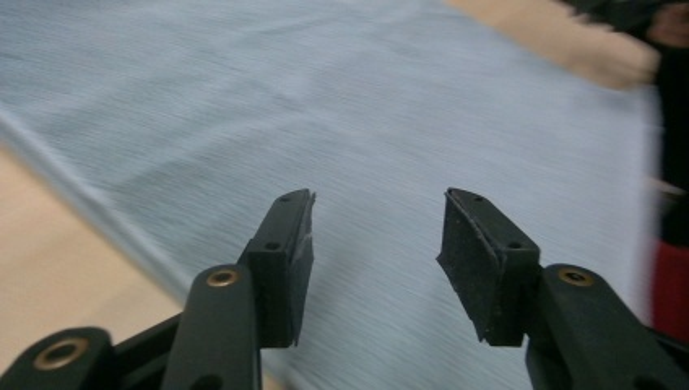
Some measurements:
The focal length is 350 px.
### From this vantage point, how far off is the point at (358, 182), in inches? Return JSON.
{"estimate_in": 7.6}

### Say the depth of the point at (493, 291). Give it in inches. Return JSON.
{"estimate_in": 2.9}

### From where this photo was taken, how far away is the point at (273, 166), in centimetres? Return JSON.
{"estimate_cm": 18.4}

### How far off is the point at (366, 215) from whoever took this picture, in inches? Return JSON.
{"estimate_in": 7.1}

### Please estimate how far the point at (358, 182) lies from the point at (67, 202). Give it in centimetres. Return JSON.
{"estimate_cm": 13.3}

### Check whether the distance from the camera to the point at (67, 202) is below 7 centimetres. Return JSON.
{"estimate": false}

